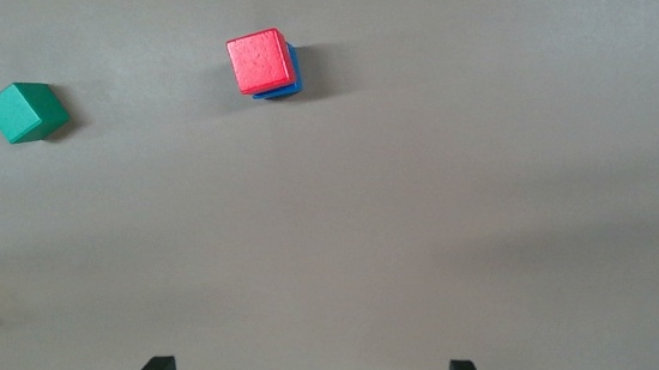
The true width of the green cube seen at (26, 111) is 0.07 meters.
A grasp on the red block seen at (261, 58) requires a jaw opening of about 0.06 meters.
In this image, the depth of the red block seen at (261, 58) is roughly 0.43 meters.
